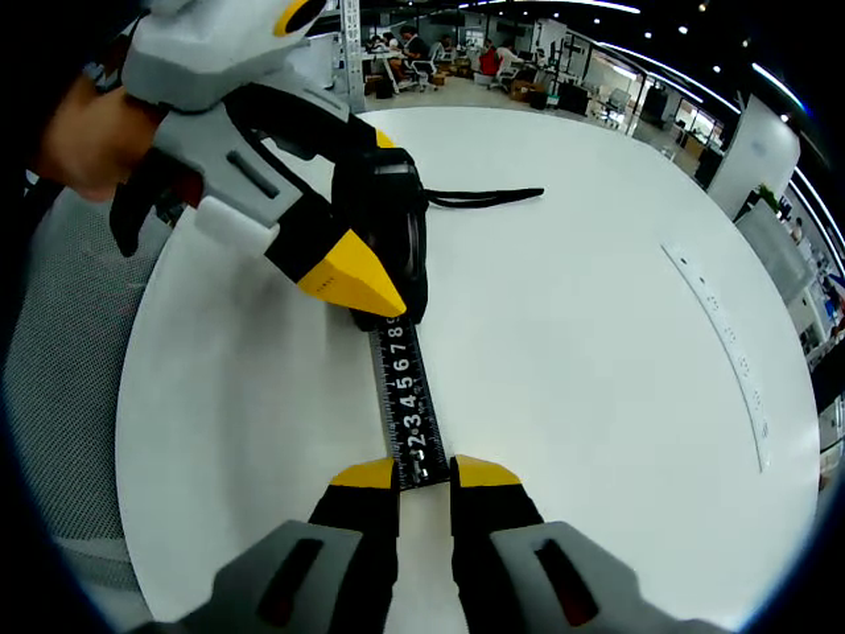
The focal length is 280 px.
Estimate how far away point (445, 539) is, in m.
0.10
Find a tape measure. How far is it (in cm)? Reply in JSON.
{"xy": [412, 429], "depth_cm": 12.1}
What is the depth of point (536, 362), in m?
0.15
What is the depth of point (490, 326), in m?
0.16
